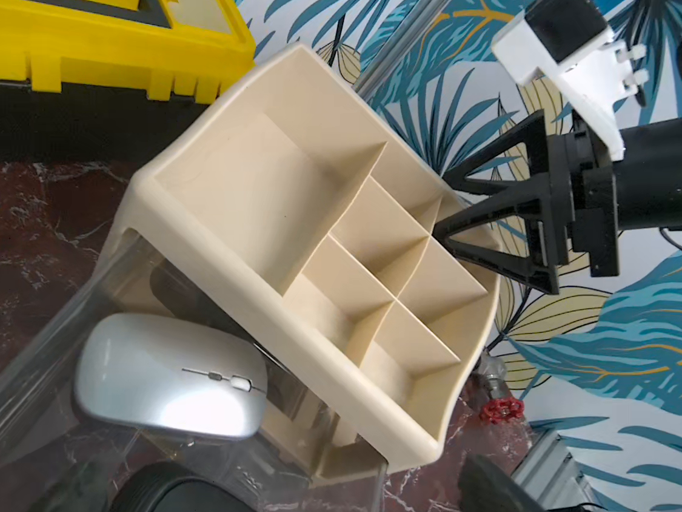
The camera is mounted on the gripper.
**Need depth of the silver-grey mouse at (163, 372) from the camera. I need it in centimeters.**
22.1 cm

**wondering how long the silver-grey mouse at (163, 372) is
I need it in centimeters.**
10.7 cm

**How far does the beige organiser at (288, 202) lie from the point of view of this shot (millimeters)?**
277 mm

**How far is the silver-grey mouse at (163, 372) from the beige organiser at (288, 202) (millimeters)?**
127 mm

